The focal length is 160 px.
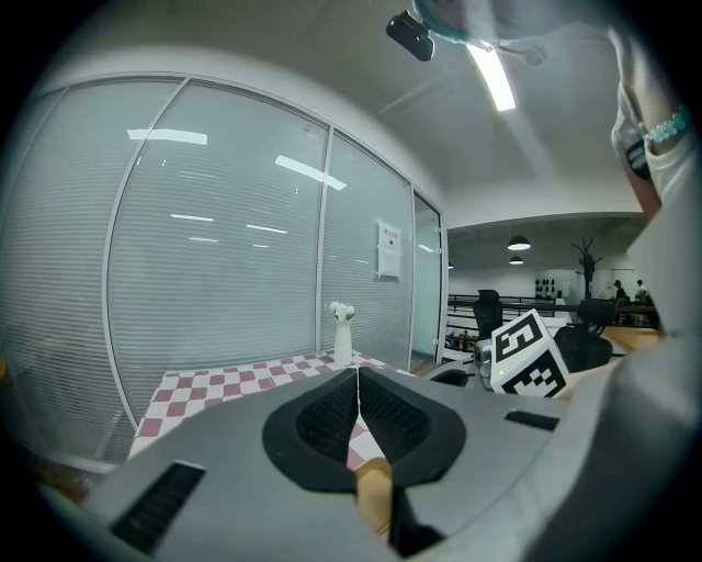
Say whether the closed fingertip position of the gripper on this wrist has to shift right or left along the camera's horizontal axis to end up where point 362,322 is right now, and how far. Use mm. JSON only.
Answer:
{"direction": "right", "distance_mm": 67}

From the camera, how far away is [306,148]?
35.23 inches

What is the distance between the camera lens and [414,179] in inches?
68.47

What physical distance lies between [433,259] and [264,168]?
2.127m

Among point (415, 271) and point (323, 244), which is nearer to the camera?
point (323, 244)

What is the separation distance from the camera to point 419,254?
5.987 feet

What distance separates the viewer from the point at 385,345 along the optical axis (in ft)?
4.531

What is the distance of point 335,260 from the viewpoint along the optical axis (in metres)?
1.047

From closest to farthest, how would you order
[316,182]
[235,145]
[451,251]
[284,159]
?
1. [235,145]
2. [284,159]
3. [316,182]
4. [451,251]

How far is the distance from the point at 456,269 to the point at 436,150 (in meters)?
4.114

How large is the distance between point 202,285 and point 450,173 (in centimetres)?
340.1

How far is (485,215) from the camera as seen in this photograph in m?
1.876

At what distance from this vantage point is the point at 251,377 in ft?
1.907

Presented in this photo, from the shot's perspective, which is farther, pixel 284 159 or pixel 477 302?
pixel 477 302

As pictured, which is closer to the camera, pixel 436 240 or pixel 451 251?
pixel 436 240

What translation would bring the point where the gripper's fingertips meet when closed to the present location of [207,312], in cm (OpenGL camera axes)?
(-65.7, -8.0, -48.8)

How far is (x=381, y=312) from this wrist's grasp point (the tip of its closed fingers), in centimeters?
126.4

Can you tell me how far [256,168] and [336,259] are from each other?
0.711m

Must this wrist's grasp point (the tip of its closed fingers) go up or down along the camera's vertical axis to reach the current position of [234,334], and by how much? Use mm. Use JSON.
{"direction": "down", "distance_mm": 192}

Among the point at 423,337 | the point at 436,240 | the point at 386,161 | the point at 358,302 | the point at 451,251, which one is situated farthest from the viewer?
the point at 451,251

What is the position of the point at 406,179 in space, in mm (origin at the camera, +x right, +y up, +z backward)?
(591, 1132, -1593)

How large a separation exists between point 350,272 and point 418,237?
1133 mm

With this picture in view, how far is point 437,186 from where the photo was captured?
7.167 feet

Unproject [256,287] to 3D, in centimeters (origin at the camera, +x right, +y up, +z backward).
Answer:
(-47.4, -2.2, -74.8)

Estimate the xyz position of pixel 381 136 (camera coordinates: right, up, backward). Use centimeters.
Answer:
(29.8, 151.7, -137.5)

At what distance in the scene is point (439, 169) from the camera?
2.298 meters

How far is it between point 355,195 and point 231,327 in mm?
1161
